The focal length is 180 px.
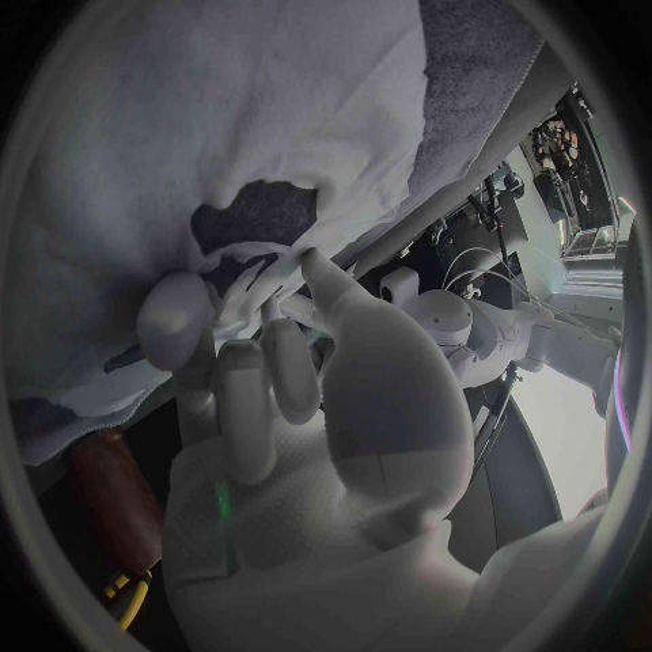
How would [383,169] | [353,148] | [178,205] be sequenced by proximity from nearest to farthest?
[178,205] < [353,148] < [383,169]

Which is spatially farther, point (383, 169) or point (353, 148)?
point (383, 169)

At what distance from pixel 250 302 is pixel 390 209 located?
0.121 m

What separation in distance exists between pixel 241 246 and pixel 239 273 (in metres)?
0.019

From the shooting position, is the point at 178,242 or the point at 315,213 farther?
the point at 315,213

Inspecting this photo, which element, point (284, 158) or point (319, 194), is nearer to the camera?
point (284, 158)

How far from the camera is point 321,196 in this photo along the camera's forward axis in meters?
0.069

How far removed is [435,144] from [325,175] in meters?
0.078

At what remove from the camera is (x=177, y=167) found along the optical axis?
0.025 metres

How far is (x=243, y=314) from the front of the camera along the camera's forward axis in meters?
0.122

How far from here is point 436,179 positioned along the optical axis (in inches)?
5.00

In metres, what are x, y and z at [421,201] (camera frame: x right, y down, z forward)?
(0.111, -0.109, 0.167)

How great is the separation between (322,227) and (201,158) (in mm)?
77

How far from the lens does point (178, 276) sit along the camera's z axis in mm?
47

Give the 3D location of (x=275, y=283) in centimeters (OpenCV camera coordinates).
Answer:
(-3.2, -2.3, 12.4)

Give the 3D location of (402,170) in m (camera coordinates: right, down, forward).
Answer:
(0.048, -0.072, 0.086)

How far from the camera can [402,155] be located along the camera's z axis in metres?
0.070

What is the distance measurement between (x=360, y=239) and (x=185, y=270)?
167 mm

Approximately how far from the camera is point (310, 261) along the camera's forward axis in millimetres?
114

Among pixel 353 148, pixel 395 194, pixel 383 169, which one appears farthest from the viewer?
pixel 395 194

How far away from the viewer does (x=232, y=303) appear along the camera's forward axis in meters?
0.104

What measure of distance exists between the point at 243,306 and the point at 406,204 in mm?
163

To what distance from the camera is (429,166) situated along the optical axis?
98 millimetres
